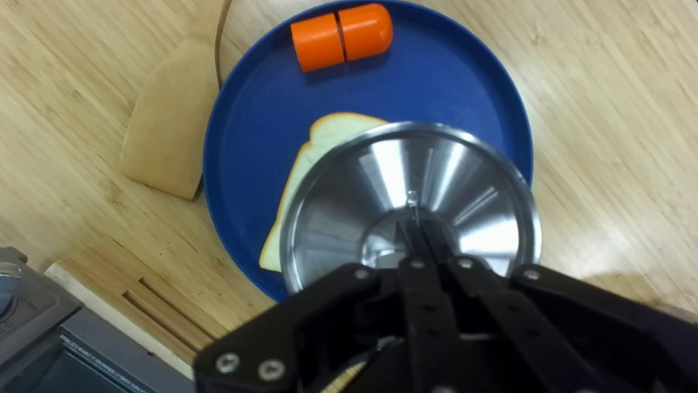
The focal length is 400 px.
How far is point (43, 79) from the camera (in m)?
0.303
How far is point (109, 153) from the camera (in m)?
0.315
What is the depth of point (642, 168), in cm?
32.2
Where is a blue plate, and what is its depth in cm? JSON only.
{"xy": [436, 82], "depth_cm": 30.8}
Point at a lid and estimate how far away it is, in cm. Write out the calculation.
Pixel: (401, 174)
Edges: (283, 213), (530, 192)
Apparent span = √((530 - 283)² + (213 - 192)²) = 248 px
Actual span ≈ 11.1 cm
Depth = focal length × actual span / apparent span = 400 × 11.1 / 248 = 17.9 cm
